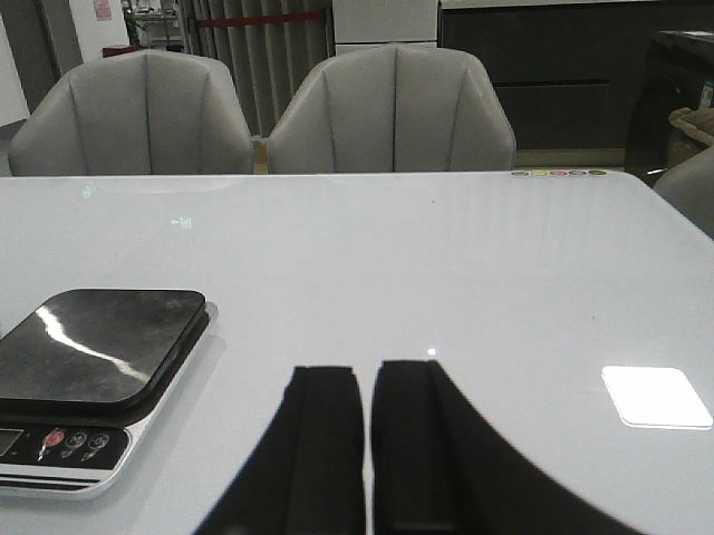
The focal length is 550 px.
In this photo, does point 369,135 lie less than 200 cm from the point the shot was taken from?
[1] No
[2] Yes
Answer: 2
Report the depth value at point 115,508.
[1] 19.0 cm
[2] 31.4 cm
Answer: 2
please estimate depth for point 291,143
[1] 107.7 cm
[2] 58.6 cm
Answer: 1
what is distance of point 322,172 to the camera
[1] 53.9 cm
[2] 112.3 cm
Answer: 2
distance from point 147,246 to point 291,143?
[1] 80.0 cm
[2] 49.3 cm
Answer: 2
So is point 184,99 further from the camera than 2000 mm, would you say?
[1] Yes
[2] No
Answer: 2
